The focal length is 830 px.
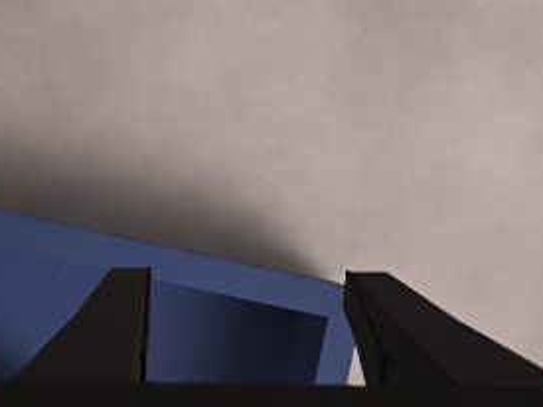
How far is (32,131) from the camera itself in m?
0.211

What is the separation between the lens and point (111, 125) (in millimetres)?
215

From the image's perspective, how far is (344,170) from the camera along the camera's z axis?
0.226m

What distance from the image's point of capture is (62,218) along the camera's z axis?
0.212m

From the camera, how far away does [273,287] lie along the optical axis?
19.1 centimetres
